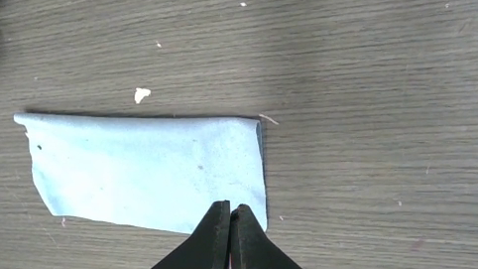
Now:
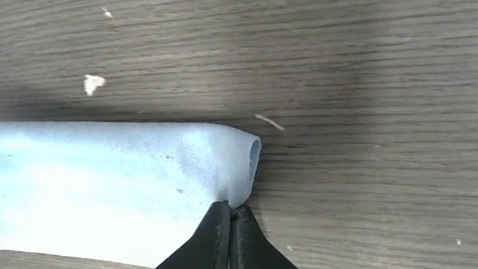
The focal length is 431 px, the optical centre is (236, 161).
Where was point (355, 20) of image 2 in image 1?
[324, 49]
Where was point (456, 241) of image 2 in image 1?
[398, 203]
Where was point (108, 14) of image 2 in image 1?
[159, 45]
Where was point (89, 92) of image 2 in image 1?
[137, 101]
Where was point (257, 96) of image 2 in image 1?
[260, 101]
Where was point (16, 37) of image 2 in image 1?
[87, 61]
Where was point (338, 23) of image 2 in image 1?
[313, 51]
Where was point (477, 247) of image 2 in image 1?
[412, 206]
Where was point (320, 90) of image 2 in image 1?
[303, 96]
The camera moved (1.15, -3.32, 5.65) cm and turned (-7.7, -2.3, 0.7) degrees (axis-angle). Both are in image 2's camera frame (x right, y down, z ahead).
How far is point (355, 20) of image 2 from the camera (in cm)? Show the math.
In image 1: (324, 49)
Lens distortion: small
Without the rotation = (324, 49) rotated by (7.7, 2.3, -0.7) degrees = (345, -18)
Disparity in y = -18 - 20 = -38 px
Pixels from centre = -18 - 161 = -179 px
Depth = (focal length × move down - pixels from centre × move ahead) / disparity = (431 × (-3.32) - (-179) × 5.65) / (-38) = (-1430.92 - (-1011.35)) / (-38) = -419.57 / (-38) = 11.0 cm
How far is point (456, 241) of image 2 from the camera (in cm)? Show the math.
In image 1: (398, 203)
Lens distortion: small
Without the rotation = (398, 203) rotated by (7.7, 2.3, -0.7) degrees = (418, 143)
Disparity in y = 143 - 241 = -98 px
Pixels from centre = 143 - 161 = -18 px
Depth = (focal length × move down - pixels from centre × move ahead) / disparity = (431 × (-3.32) - (-18) × 5.65) / (-98) = (-1430.92 - (-101.7)) / (-98) = -1329.22 / (-98) = 13.6 cm
